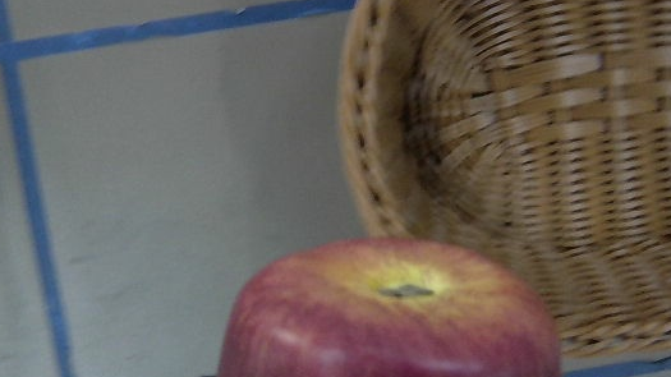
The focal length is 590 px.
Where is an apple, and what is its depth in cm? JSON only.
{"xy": [387, 363], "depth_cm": 13.0}
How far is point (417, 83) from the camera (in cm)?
32.4
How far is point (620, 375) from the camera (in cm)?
36.0
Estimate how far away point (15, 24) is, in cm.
31.8
